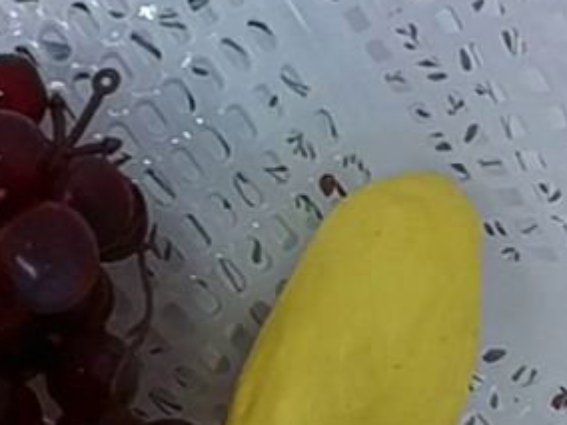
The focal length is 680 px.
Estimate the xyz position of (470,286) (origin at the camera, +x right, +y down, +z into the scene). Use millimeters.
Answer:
(44, 18, 155)

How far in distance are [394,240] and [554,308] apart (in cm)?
6.7

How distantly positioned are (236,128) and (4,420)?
10.2cm

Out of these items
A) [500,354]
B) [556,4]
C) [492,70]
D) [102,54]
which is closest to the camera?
[556,4]

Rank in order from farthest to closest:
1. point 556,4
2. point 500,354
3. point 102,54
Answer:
point 500,354, point 102,54, point 556,4

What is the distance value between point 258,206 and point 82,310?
68 millimetres

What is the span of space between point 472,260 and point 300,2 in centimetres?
8.4

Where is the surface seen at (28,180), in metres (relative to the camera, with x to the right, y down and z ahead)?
(-0.049, -0.005, 0.124)

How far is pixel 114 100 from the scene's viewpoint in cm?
17.7

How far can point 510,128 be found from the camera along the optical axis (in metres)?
0.16

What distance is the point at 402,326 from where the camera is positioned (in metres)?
0.14

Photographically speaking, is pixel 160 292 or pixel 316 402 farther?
pixel 160 292

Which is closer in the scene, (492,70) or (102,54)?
(492,70)

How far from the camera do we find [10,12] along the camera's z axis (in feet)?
0.55

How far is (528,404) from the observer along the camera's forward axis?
0.18 m

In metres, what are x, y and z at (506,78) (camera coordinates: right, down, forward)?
(0.051, -0.031, 0.148)

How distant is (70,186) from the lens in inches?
5.08

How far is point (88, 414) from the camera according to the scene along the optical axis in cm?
12.9

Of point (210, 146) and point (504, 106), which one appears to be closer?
point (504, 106)

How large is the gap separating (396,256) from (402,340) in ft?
0.06

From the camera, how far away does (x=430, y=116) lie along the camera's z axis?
0.580 feet

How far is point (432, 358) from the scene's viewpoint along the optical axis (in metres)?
0.15

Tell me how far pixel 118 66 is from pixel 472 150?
97 millimetres
